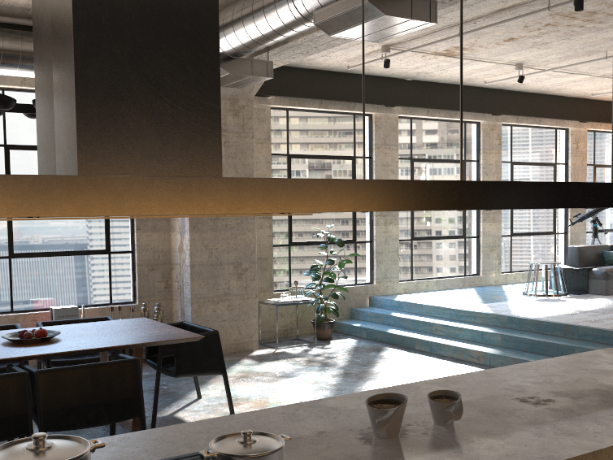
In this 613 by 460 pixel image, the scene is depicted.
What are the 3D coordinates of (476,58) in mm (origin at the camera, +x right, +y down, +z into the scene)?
(2184, -2204, 9515)

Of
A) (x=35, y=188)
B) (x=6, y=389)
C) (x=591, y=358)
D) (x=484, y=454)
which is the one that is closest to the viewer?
(x=35, y=188)

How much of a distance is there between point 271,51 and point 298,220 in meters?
3.30

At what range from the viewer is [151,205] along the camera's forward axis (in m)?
1.69

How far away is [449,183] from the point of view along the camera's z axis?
7.29 ft

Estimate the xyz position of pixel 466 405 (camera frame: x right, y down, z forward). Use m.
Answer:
(0.62, 0.68, 2.78)

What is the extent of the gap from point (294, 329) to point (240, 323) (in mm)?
1323

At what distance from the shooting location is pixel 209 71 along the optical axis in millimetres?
1855

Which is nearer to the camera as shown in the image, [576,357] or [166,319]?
[576,357]

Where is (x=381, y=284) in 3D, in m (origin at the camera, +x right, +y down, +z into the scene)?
(1.13, 0.82, 10.88)

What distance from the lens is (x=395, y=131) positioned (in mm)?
10984

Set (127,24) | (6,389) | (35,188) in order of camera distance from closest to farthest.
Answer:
(35,188) → (127,24) → (6,389)

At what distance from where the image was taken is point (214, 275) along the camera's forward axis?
870 centimetres

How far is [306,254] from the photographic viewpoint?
1021cm

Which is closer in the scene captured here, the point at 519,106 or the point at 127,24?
the point at 127,24

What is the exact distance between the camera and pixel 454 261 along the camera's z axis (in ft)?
38.7

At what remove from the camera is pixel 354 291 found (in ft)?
34.8

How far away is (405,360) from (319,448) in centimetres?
613

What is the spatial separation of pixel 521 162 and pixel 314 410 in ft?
35.2

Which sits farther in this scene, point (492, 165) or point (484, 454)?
point (492, 165)

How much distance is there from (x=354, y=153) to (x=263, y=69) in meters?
3.70

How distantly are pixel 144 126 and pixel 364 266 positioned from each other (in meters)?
9.15

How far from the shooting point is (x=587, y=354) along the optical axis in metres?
3.74
